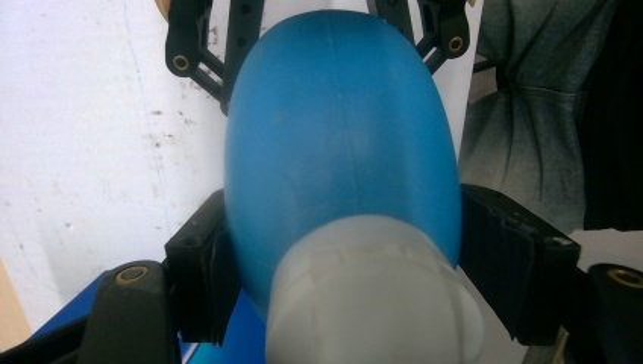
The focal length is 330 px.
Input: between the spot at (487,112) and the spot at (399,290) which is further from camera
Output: the spot at (487,112)
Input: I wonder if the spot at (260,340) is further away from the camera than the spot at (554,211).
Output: nope
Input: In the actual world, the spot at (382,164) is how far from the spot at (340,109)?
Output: about 15 mm
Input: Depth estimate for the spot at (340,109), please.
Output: about 72 mm
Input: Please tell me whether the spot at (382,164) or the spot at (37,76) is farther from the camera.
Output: the spot at (37,76)
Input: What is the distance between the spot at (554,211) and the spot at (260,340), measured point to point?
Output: about 399 mm
